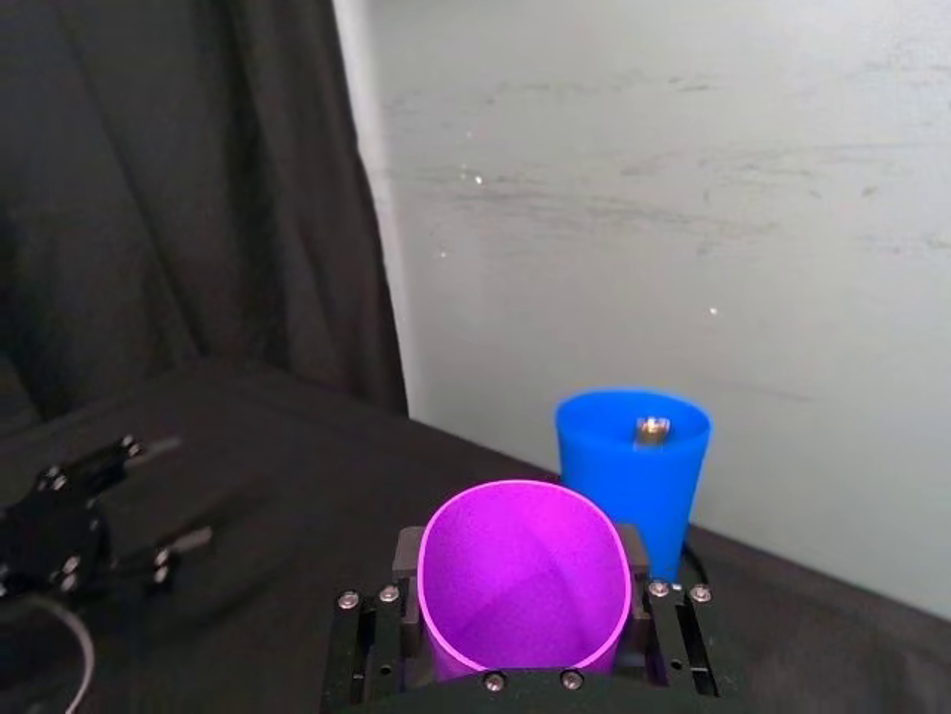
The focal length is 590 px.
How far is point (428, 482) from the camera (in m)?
0.510
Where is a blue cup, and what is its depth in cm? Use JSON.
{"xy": [642, 484], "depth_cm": 21.7}
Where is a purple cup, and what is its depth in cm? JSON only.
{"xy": [523, 564], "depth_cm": 16.6}
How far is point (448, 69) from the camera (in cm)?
74.0
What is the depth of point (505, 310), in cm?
84.8
